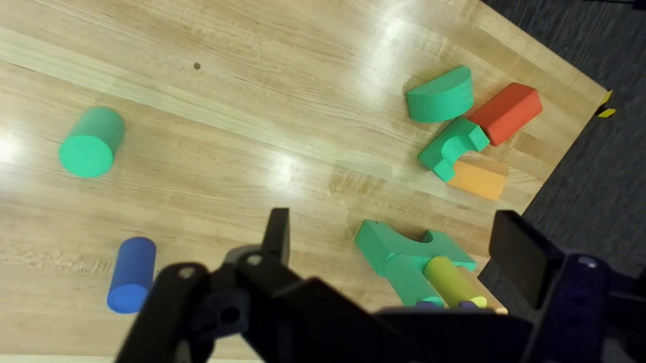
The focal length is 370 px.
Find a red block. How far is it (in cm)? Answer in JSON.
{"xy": [507, 113], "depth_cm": 45.0}
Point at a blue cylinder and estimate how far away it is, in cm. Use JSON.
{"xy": [131, 275], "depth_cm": 36.2}
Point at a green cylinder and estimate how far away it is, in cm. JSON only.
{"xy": [88, 151], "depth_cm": 28.5}
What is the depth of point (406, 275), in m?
0.421
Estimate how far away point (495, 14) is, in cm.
42.5
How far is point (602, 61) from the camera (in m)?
1.895
